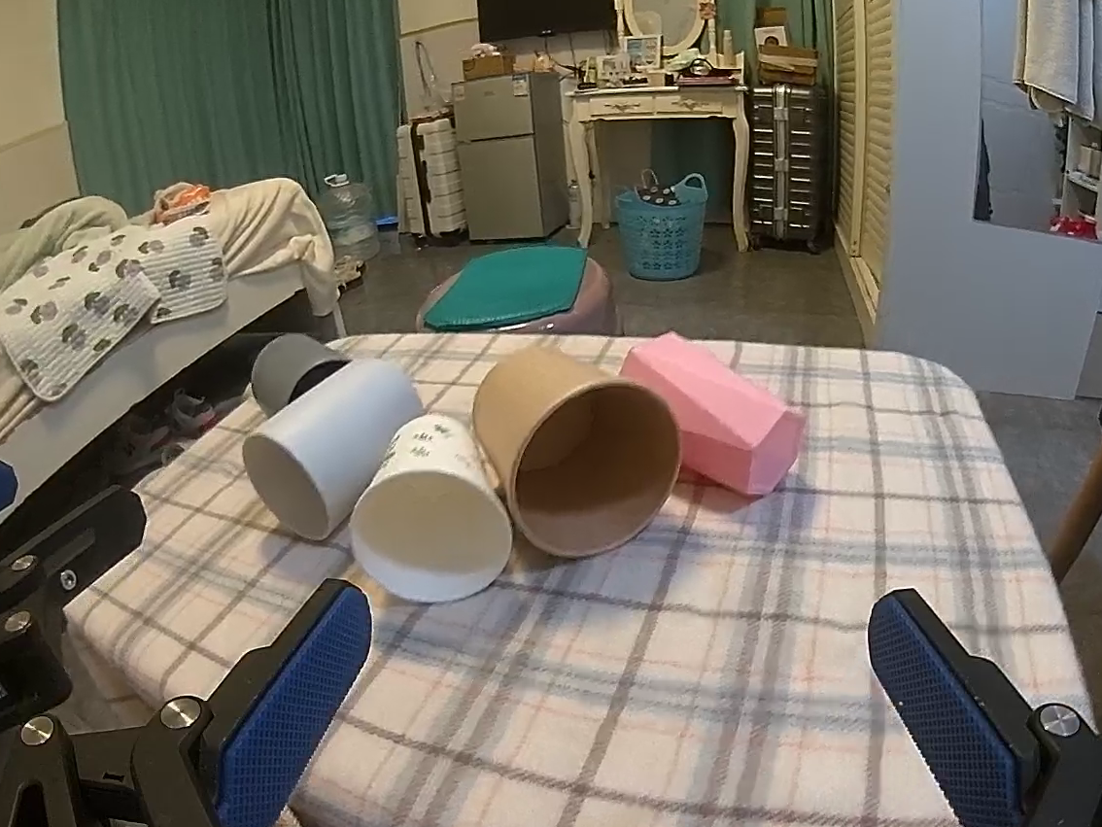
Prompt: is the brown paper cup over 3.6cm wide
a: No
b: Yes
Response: b

